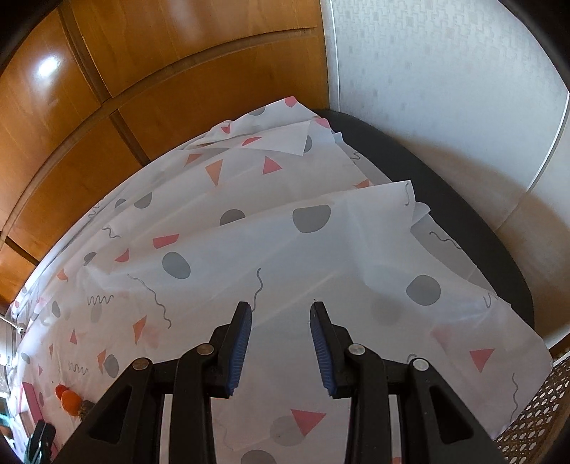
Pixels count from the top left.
The depth at the surface at [233, 356] is 7.6 cm.
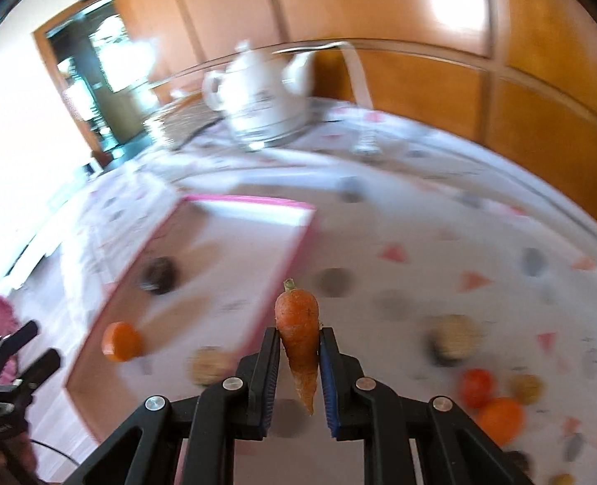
The depth at the surface at [334, 109] is 42.0 cm.
